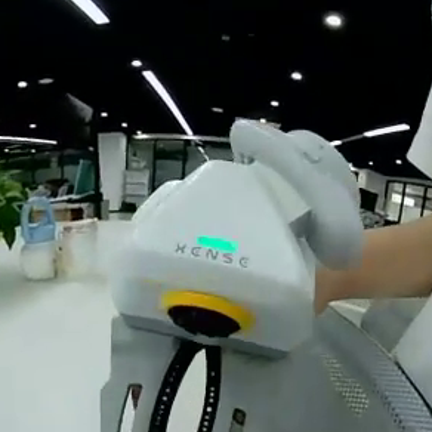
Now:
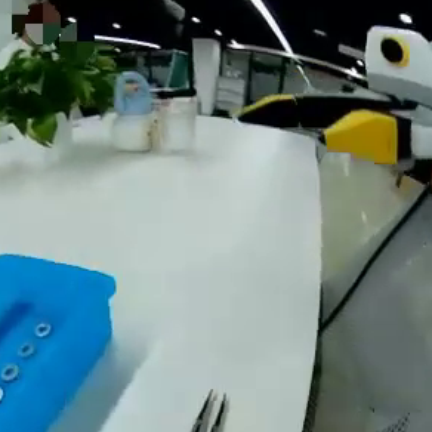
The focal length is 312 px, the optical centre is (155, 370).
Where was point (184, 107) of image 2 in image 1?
[86, 230]
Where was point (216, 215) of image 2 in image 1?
hidden
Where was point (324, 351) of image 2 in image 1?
out of view
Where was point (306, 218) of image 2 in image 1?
hidden
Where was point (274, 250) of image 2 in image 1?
hidden
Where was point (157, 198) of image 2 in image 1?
[64, 339]
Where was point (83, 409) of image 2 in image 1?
out of view
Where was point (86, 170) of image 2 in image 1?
out of view
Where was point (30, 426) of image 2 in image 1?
out of view
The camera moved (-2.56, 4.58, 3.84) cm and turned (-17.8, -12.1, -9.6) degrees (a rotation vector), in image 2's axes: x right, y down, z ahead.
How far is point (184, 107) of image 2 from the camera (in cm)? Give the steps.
In image 1: (86, 230)
Lens distortion: too large to triangulate
Depth by eye ≈ 48.5 cm
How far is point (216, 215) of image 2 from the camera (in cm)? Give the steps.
In image 1: hidden, so can't triangulate
Depth by eye ≈ 38.0 cm
